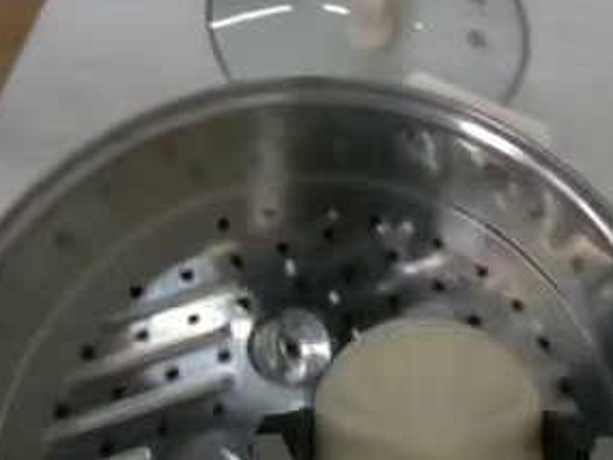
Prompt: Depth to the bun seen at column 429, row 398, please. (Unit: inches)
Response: The camera is 8.6 inches from the bun seen at column 429, row 398.

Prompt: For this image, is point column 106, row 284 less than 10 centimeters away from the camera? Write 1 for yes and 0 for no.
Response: 0

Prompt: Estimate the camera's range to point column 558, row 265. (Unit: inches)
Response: I'd estimate 13.0 inches.

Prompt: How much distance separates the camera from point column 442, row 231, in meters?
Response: It's roughly 0.364 meters from the lens.

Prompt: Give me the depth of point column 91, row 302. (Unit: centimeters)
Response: Roughly 34.8 centimeters from the viewpoint.

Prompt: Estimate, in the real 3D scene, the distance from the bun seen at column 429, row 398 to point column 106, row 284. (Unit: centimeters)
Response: roughly 19.2 centimeters

